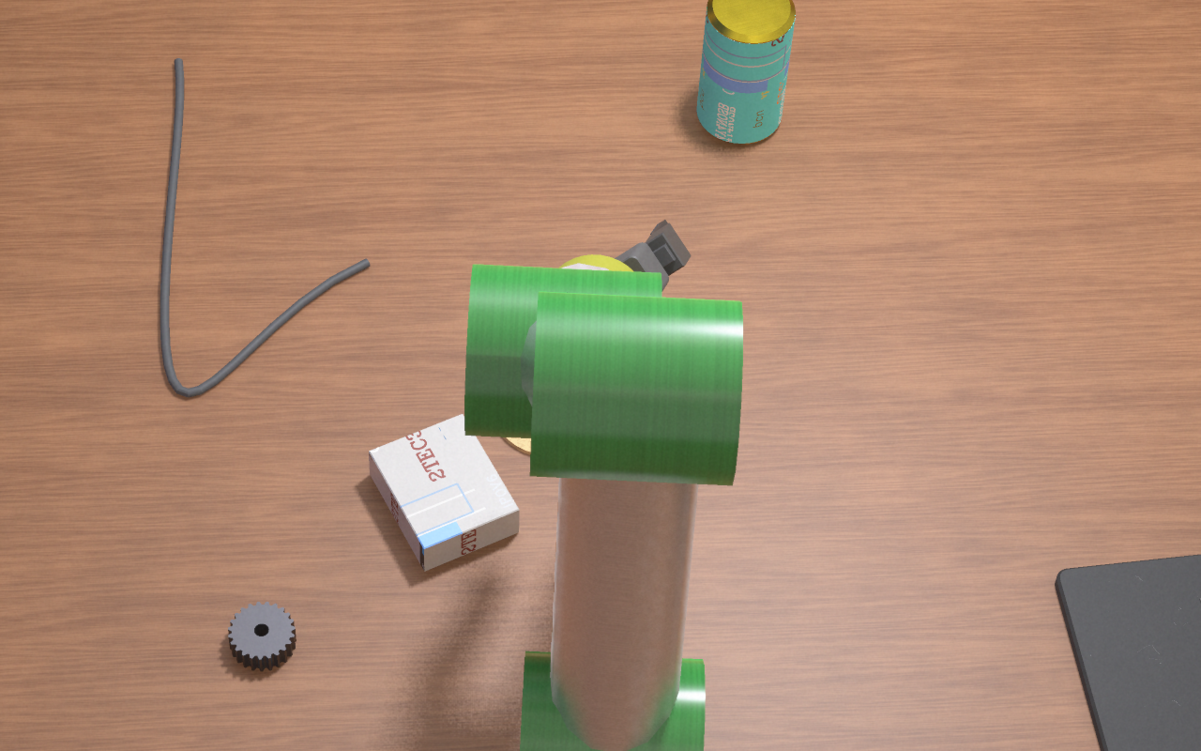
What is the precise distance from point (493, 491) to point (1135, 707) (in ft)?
1.50

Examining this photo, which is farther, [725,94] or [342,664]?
[725,94]

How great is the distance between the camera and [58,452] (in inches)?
77.59

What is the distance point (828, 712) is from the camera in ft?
6.14

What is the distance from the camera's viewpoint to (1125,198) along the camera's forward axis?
2.14 meters

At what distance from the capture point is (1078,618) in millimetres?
1909

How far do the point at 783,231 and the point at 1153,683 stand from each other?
454 mm

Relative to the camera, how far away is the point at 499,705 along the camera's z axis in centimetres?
186.6

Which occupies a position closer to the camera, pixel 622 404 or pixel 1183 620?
pixel 622 404

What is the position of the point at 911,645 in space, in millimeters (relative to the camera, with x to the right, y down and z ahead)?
(211, 183, 1905)

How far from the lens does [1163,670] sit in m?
1.89

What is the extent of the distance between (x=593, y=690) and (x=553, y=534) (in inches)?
15.34

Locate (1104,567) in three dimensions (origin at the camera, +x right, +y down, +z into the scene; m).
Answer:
(0.347, 0.132, 1.933)

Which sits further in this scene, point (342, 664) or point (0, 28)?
point (0, 28)

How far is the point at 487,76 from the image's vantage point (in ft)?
7.19

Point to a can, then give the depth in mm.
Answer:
[744,68], 2085 mm

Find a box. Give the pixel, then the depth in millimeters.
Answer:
(444,492), 1927 millimeters

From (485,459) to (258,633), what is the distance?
0.20m

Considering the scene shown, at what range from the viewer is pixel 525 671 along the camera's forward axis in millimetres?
1618
